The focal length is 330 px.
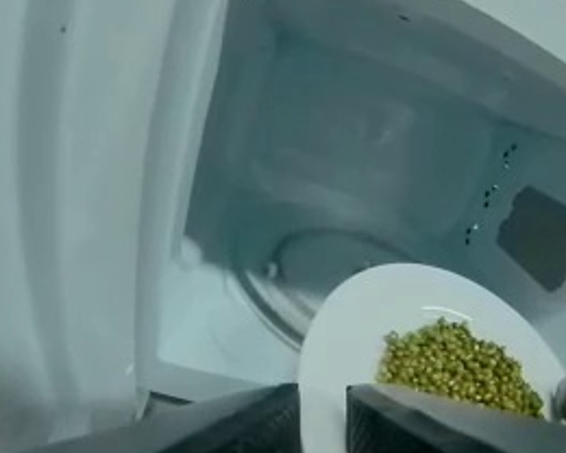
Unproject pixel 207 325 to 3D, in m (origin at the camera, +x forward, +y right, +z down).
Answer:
(0.175, -0.041, 0.054)

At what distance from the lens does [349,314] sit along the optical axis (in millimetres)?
135

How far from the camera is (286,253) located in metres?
0.271

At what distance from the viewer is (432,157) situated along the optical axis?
0.359 metres

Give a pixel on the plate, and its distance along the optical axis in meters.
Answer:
(382, 334), 0.134 meters

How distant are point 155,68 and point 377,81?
0.977 feet

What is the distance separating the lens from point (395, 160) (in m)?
0.365

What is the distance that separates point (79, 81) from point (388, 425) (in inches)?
4.40

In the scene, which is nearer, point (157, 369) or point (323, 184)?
point (157, 369)

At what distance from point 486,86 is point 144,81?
0.967 ft

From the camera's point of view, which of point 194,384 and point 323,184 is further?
point 323,184

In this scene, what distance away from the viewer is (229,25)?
0.367 ft

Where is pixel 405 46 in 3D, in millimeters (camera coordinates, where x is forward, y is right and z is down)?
(245, 101, -153)

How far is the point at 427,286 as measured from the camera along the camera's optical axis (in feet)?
0.486

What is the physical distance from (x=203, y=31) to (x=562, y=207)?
0.993 feet

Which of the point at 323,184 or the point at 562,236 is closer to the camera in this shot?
the point at 562,236

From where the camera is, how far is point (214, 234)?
0.837 ft

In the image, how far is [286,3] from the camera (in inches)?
6.76
